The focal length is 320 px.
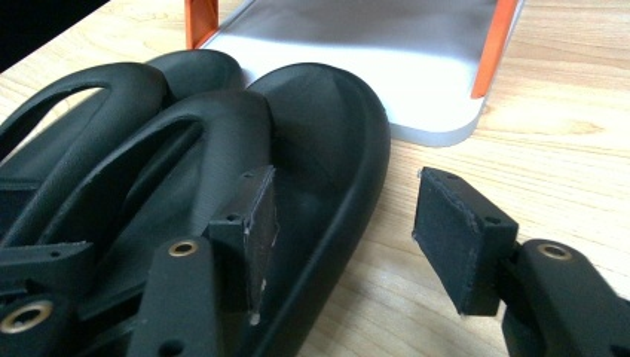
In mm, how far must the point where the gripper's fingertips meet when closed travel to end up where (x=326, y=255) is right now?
21

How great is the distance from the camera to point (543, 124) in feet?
0.56

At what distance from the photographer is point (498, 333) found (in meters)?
0.12

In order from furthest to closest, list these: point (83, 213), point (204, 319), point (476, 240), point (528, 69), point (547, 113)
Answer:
point (528, 69), point (547, 113), point (83, 213), point (476, 240), point (204, 319)

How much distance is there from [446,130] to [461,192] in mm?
92

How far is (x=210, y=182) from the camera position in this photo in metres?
0.10

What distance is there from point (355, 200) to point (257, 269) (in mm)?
61

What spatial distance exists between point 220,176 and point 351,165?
0.182 feet

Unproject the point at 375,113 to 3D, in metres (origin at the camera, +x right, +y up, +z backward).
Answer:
(0.031, 0.033, -0.164)

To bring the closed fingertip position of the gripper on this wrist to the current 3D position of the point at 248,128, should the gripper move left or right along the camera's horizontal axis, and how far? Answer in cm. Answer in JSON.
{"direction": "left", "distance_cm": 3.4}

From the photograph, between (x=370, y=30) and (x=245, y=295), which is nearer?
(x=245, y=295)

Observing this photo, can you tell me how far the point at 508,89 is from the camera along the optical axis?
0.19 m

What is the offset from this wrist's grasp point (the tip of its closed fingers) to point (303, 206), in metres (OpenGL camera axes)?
(-0.013, -0.004, -0.009)

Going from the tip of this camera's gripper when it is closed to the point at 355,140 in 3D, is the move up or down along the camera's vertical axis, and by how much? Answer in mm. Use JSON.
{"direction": "up", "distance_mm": 24}

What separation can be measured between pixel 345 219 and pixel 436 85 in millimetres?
111

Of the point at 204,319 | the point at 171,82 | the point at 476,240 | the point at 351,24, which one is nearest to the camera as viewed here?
the point at 204,319

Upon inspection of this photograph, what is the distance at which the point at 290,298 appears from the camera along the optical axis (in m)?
0.09

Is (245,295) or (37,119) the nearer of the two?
(245,295)

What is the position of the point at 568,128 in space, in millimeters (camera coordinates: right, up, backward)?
(131, 25, -165)

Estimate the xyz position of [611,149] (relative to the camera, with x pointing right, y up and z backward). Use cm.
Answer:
(14.1, 1.4, -15.3)

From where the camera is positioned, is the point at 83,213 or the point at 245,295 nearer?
the point at 245,295

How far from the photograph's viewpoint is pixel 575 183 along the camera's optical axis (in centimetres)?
14.7

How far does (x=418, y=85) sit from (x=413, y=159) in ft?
0.16

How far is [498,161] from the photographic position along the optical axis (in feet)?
0.53

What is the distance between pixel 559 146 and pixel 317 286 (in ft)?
0.47

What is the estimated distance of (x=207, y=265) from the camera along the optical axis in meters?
0.06

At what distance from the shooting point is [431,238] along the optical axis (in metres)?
0.09
